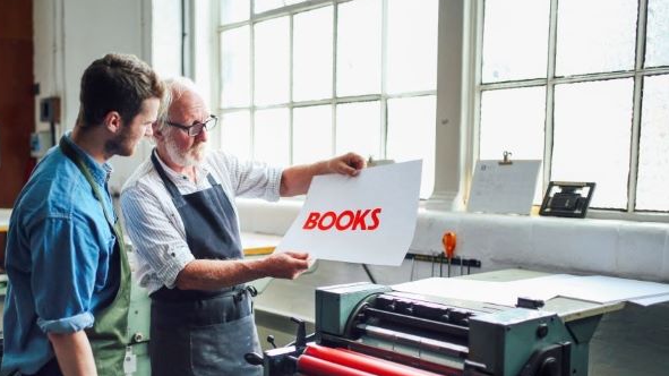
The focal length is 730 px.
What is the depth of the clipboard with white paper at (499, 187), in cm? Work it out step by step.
Opposite edges: (470, 186), (537, 186)
Real size ≈ 25.1 cm
Size in pixels = 537 - 470 = 67 px
Depth = focal length · real size / size in pixels = 730 · 25.1 / 67 = 273.5 cm
